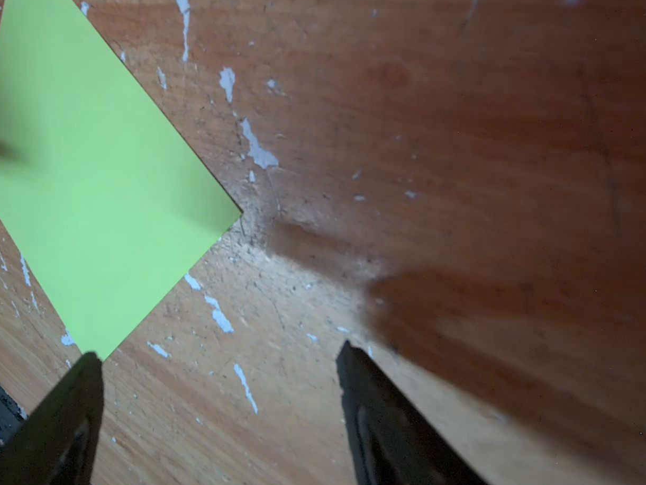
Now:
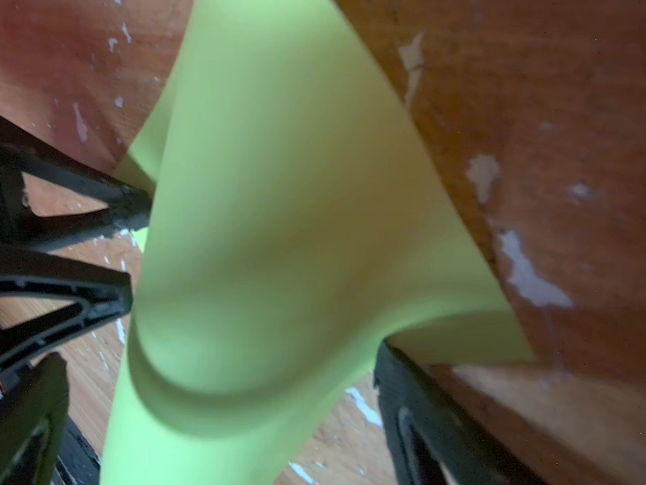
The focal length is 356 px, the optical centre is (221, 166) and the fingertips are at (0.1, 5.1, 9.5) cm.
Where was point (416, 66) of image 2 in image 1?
[186, 10]
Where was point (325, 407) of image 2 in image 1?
[163, 285]
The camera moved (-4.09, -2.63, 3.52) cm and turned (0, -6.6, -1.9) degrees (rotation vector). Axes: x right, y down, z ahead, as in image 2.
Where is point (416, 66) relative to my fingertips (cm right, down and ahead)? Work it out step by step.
Match in image 1: (186, 10)
Lens distortion: small
Corrected for the turn = (186, 10) rotated by (0, 6.6, 1.9) degrees = (232, 10)
Shift in x = 232 - 416 = -184 px
Pixels from centre = 232 - 221 = 11 px
Depth = (focal length * move right - pixels from centre * move ahead) / shift = (356 * (-4.09) - 11 * 3.52) / (-184) = (-1456.04 - 38.72) / (-184) = -1494.76 / (-184) = 8.1 cm
Right of the camera ~ 4.5 cm
Down from the camera ~ -2.1 cm
Offset = (right, down, depth) - fingertips = (4.5, -2.1, 8.1) - (0.1, 5.1, 9.5) = (4.4, -7.2, -1.4) cm
Between the fingers? no
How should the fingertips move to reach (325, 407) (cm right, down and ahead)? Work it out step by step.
Match in image 1: (163, 285)
Lens distortion: small
Corrected for the turn = (163, 285) rotated by (0, 6.6, 1.9) degrees = (201, 282)
Shift in y = 282 - 407 = -125 px
Pixels from centre = 282 - 166 = 116 px
Depth = (focal length * move down - pixels from centre * move ahead) / shift = (356 * (-2.63) - 116 * 3.52) / (-125) = (-936.28 - 408.32) / (-125) = -1344.6 / (-125) = 10.8 cm
Right of the camera ~ 3.1 cm
Down from the camera ~ 6.9 cm
Offset = (right, down, depth) - fingertips = (3.1, 6.9, 10.8) - (0.1, 5.1, 9.5) = (3.0, 1.8, 1.3) cm
Between the fingers? no
